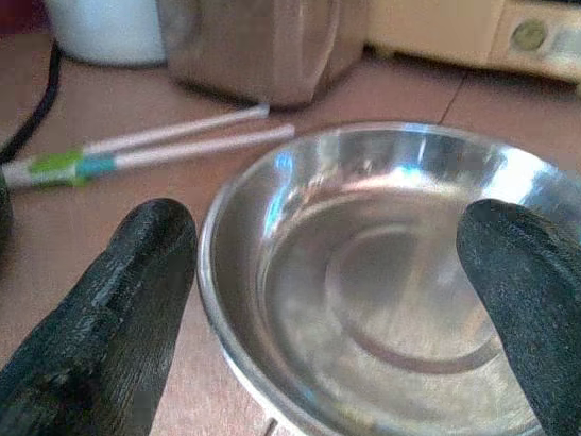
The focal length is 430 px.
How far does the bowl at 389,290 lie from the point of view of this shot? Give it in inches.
Around 6.9 in.
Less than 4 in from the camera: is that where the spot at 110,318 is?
Yes.
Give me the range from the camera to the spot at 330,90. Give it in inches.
Around 11.8 in.
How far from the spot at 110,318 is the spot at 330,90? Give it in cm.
Around 26.4 cm.
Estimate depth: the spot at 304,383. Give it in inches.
Around 5.6 in.
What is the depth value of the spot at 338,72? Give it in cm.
Around 28.8 cm.
